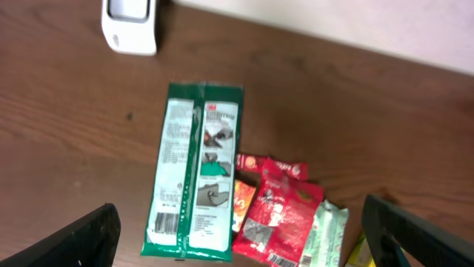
[request] Check whether the green packet at (188, 231) sits less than 20in away from the jaw tips. Write 1 for yes and 0 for no.
[reply] 1
